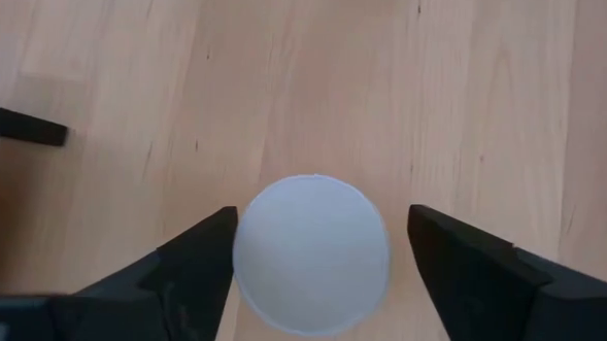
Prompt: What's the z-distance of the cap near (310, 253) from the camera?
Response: ~0.092 m

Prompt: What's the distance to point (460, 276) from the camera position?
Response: ~0.081 m

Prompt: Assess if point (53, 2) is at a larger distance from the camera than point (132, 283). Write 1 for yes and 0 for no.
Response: 1

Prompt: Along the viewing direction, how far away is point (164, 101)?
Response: ~0.171 m

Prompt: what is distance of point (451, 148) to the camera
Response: ~0.158 m

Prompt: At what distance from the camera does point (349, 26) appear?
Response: ~0.169 m

